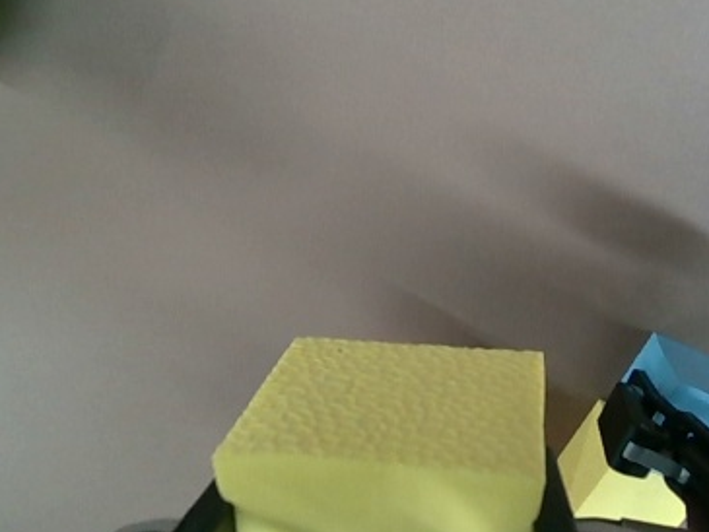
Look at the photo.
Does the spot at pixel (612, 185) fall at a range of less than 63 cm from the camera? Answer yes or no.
yes
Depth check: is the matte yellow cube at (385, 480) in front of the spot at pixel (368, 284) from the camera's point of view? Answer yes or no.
yes
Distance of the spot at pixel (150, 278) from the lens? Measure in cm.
approximately 49.2 cm
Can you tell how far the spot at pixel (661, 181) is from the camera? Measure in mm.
approximately 417 mm
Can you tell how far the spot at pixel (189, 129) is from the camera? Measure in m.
approximately 0.445 m
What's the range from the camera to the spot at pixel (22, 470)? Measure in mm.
approximately 577 mm
